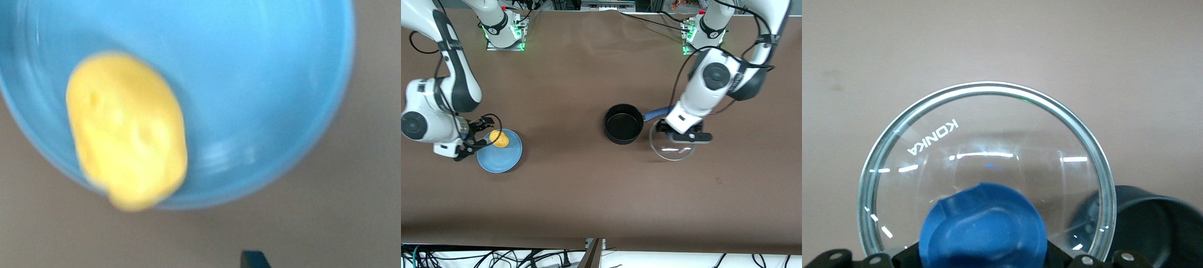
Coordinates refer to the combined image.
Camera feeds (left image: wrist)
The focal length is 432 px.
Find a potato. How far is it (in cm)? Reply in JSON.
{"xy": [127, 128], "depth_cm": 22.8}
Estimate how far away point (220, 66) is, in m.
0.252
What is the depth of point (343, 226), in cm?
28.7
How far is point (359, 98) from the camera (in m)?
0.255
